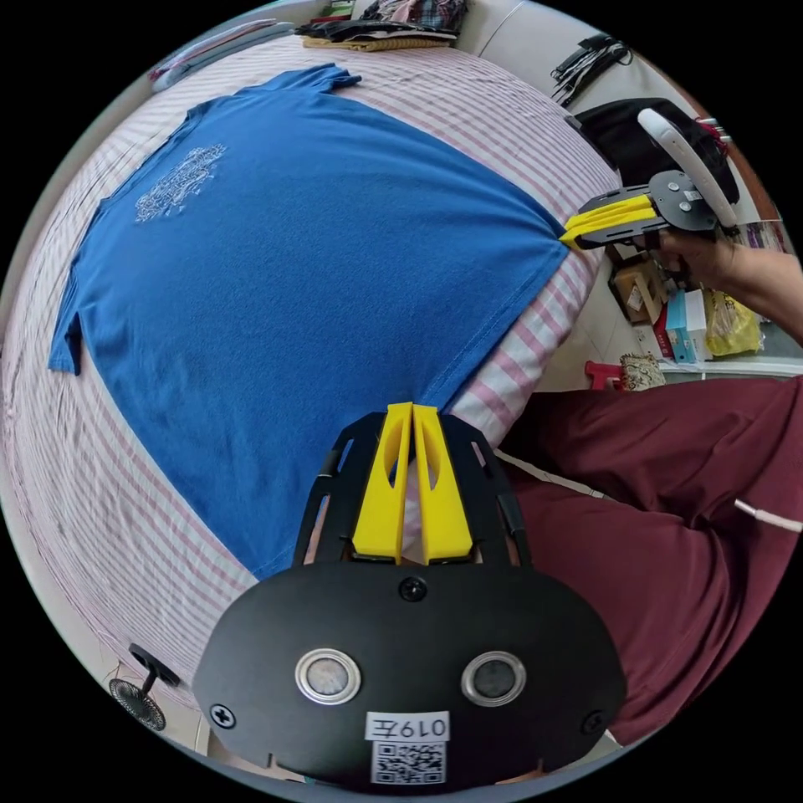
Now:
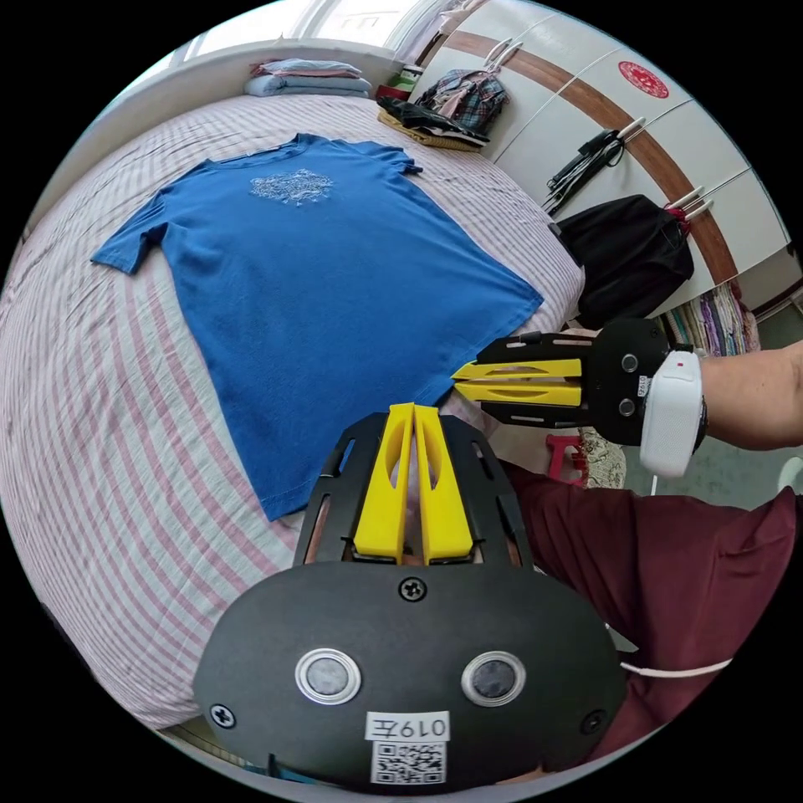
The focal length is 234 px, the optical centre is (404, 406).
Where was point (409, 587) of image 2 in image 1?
on the gripper
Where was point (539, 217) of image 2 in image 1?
[551, 108]
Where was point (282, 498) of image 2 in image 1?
[267, 567]
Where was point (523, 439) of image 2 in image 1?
[560, 366]
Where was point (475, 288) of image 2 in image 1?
[462, 234]
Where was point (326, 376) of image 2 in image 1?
[261, 453]
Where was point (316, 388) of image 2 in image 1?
[256, 468]
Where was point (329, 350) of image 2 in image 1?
[254, 419]
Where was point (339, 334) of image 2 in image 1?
[259, 391]
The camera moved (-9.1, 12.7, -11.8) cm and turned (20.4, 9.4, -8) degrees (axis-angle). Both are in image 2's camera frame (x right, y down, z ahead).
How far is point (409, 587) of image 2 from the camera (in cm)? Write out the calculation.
In image 1: it moves with the camera, so can't triangulate
Depth by eye ≈ 5.0 cm
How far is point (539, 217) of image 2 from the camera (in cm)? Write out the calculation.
In image 1: (551, 108)
Lens distortion: too large to triangulate
Depth by eye ≈ 74.9 cm
